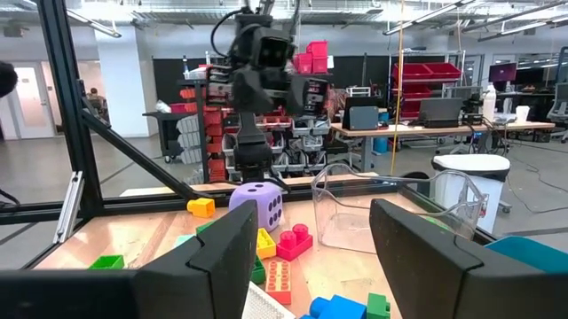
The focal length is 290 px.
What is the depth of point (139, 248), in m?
0.500
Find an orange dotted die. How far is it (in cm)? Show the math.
Pixel: (200, 206)
Edges: (186, 208), (215, 208)
Apparent size = 215 - 186 = 29 px
Actual size ≈ 6.3 cm
Depth = focal length * actual size / apparent size = 290 * 6.3 / 29 = 63.0 cm
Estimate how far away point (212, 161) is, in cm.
263.1
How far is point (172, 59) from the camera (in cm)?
468.7
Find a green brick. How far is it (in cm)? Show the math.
Pixel: (377, 305)
Edges: (367, 306), (390, 306)
Apparent size = 390 - 367 = 23 px
Actual size ≈ 2.5 cm
Depth = focal length * actual size / apparent size = 290 * 2.5 / 23 = 31.5 cm
